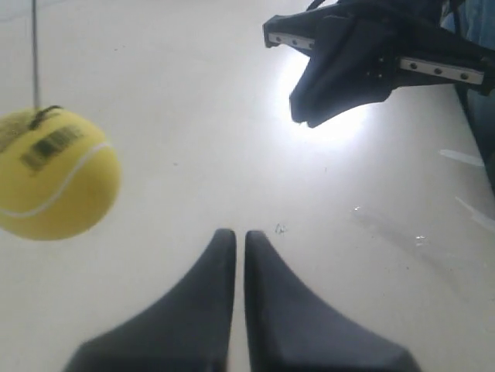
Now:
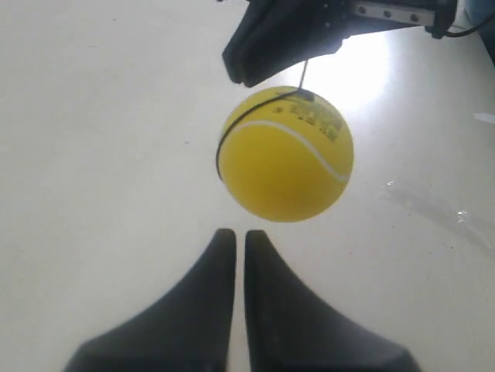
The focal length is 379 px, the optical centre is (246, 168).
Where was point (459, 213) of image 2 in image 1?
[418, 238]
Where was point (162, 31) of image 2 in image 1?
[161, 61]
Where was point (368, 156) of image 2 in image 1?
[339, 183]
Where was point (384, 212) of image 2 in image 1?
[349, 233]
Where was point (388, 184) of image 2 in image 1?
[355, 209]
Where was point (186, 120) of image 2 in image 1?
[177, 142]
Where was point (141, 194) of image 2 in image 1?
[132, 206]
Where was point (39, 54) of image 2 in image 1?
[47, 76]
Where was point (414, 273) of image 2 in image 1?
[370, 288]
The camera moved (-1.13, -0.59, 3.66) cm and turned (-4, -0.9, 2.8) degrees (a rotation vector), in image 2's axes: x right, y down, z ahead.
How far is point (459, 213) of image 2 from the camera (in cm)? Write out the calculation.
Match in image 1: (418, 238)
Lens distortion: small
With the camera's turn undone = (418, 238) rotated by (4, 0.9, -2.8) degrees = (426, 203)
Disparity in x = 426 - 459 = -33 px
Pixels from centre = 426 - 246 = 180 px
Depth = (focal length × move right - pixels from centre × move ahead) / disparity = (379 × (-1.13) - 180 × 3.66) / (-33) = (-428.27 - 658.8) / (-33) = -1087.07 / (-33) = 32.9 cm
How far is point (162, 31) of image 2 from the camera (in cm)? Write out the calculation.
Match in image 1: (161, 61)
Lens distortion: small
With the camera's turn undone = (161, 61) rotated by (4, 0.9, -2.8) degrees = (160, 37)
Disparity in y = 37 - 31 = 6 px, too small to triangulate
Depth ≈ 50.3 cm
